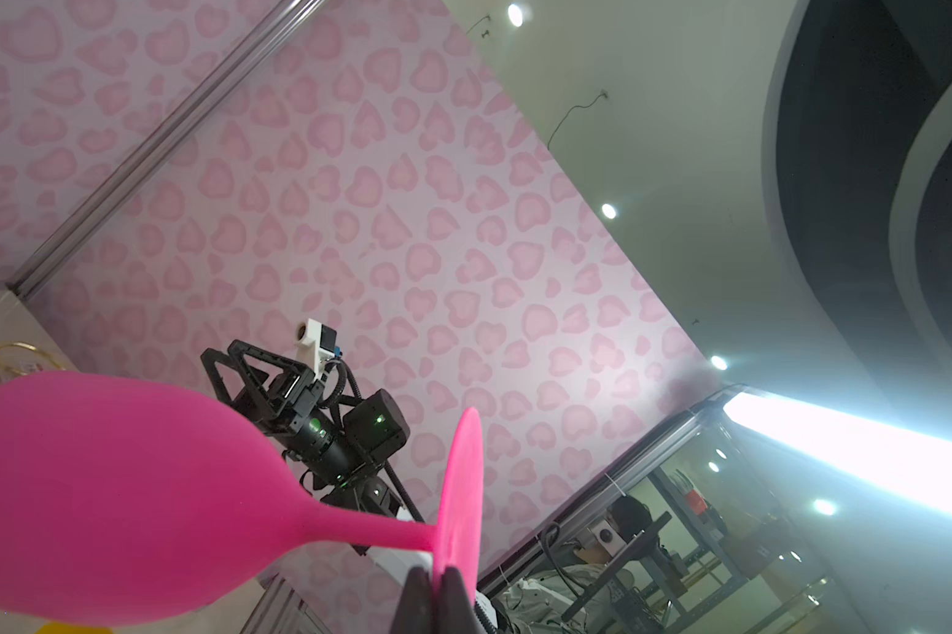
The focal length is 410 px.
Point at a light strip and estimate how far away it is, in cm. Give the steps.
Pixel: (877, 458)
Endpoints: (876, 485), (895, 427)
Size in the image = sqrt((895 - 876)^2 + (485 - 427)^2) = 61 px
Physical size ≈ 6.9 cm
Depth = focal length * physical size / size in the image = 410 * 6.9 / 61 = 46.4 cm
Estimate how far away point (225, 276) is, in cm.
81.0
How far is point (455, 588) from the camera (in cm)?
8.3
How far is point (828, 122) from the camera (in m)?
1.683
